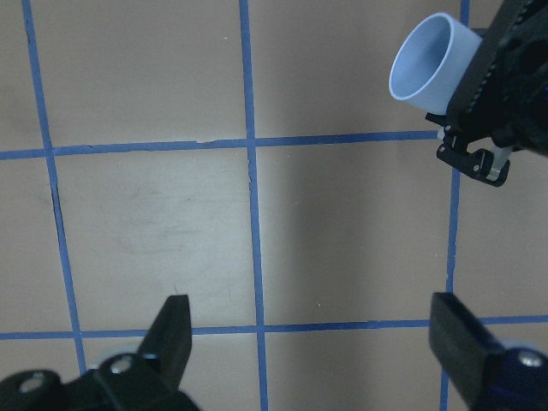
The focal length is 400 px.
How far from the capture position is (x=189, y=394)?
539 mm

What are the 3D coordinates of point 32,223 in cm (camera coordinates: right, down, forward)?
(-30.6, 2.4, 49.1)

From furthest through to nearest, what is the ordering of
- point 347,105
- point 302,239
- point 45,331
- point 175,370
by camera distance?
point 45,331 → point 302,239 → point 347,105 → point 175,370

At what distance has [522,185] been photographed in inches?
18.60

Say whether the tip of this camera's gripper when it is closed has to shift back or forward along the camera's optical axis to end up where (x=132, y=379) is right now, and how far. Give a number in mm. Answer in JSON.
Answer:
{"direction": "back", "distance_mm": 66}

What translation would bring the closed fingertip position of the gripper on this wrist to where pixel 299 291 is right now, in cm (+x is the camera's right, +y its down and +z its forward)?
(1.1, 7.2, 34.6)

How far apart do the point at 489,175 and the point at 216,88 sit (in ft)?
0.996

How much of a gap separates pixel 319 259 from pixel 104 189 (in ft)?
0.901

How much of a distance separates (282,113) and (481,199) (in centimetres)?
25.8

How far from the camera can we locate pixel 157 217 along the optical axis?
0.487 m

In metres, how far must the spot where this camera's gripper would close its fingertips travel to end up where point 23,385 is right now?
0.098

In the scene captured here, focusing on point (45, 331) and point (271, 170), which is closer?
point (271, 170)

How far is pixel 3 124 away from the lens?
1.529ft

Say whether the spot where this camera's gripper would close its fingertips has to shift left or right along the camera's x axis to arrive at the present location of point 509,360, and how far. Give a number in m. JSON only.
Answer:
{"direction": "right", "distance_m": 0.045}

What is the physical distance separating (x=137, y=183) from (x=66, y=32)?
0.599ft

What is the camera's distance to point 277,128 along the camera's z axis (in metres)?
0.463

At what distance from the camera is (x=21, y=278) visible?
50.7 centimetres

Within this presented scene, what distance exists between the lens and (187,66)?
45.0cm

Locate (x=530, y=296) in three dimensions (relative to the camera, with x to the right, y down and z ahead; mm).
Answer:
(314, 117, 502)

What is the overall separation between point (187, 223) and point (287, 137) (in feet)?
0.526

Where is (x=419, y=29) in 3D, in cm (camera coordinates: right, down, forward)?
(11.5, -14.5, 33.2)

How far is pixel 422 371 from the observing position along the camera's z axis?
52.6cm

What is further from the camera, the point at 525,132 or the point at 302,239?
the point at 302,239

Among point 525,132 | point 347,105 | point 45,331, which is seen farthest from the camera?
point 45,331

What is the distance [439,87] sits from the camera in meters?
0.289

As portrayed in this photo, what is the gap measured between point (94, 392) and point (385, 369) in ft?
1.644

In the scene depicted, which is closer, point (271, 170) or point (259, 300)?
point (271, 170)
